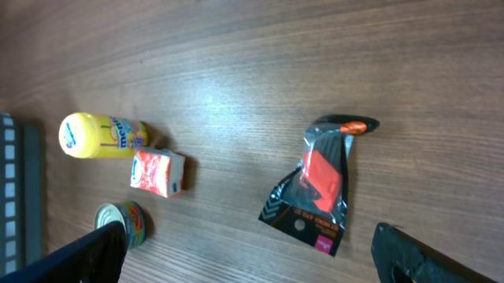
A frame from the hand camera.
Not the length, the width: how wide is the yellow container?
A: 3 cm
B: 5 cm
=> B
